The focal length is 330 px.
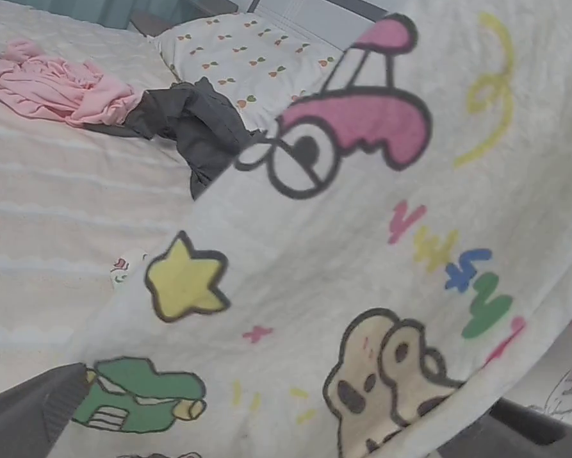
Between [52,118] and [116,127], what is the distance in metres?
0.110

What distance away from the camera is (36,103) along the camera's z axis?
0.402 metres

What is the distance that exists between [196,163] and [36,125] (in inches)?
10.64

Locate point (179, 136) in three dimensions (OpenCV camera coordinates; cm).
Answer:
(-18.7, -16.4, 55.5)

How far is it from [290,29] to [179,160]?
2.406ft

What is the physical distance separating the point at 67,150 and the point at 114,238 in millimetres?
177

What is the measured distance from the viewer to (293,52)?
2.733 feet

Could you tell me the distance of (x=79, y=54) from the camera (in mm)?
638

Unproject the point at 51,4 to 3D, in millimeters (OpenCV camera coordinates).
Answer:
(-914, -895, 943)

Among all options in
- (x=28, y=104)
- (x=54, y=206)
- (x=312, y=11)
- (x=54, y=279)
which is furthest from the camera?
(x=312, y=11)

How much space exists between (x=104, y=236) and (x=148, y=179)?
0.508ft

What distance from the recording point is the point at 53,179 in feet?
1.172

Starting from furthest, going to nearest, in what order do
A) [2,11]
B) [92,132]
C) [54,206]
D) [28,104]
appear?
1. [2,11]
2. [92,132]
3. [28,104]
4. [54,206]

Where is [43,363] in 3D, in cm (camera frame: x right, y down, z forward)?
(-19.4, 11.5, 22.0)

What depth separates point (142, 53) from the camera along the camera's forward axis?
2.785ft

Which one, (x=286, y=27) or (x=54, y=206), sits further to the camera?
(x=286, y=27)

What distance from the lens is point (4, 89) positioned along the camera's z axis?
38.8 centimetres

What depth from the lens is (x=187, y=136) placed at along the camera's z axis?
0.545 metres

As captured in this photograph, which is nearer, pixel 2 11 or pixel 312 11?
pixel 2 11

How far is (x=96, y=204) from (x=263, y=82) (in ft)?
1.785

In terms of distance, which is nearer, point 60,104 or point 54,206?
point 54,206

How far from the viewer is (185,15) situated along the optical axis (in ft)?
4.460

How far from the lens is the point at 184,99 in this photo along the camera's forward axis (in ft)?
1.617
